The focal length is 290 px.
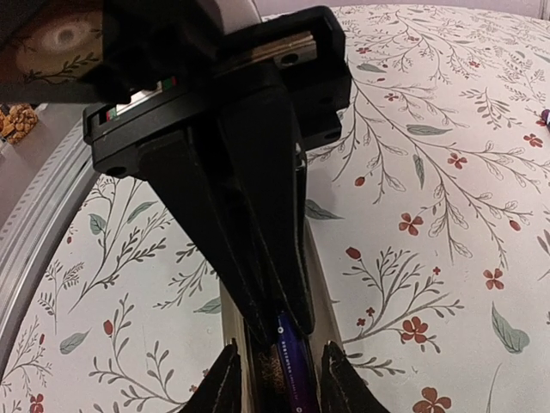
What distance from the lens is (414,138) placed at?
0.185m

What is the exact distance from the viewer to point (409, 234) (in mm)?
143

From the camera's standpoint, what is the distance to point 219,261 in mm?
89

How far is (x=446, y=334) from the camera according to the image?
10.6cm

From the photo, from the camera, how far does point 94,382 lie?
12.4 centimetres

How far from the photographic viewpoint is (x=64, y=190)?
25.8cm

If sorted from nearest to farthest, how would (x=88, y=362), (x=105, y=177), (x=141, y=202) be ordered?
(x=88, y=362) < (x=141, y=202) < (x=105, y=177)

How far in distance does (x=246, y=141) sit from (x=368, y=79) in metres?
0.216

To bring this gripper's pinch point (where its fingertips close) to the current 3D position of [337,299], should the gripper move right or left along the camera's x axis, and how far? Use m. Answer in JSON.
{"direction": "right", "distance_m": 0.027}

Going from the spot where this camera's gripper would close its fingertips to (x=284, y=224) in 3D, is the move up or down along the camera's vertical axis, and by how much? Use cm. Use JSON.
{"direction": "up", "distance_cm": 4.7}

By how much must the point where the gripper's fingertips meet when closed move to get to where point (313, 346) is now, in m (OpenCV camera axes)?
(0.012, 0.000, 0.007)

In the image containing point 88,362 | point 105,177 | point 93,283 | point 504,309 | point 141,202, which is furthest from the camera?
point 105,177

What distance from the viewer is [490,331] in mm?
100

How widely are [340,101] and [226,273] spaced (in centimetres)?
7.9

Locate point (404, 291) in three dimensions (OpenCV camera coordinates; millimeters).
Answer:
(60, 41, 125)

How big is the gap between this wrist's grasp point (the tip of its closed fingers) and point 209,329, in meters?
0.055

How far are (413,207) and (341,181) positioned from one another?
0.047 metres

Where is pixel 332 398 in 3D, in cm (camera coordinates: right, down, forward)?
(1.7, 5.9, 7.5)

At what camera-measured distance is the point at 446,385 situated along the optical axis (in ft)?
0.303

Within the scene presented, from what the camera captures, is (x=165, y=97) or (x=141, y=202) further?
(x=141, y=202)

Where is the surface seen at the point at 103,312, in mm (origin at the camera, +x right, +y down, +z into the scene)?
(-108, 67, 153)

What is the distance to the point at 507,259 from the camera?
11.7 centimetres

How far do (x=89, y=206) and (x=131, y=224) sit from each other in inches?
2.62

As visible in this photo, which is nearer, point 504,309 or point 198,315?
point 504,309

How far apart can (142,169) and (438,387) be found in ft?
0.460

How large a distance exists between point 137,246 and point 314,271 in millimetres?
119

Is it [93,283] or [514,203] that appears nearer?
[514,203]
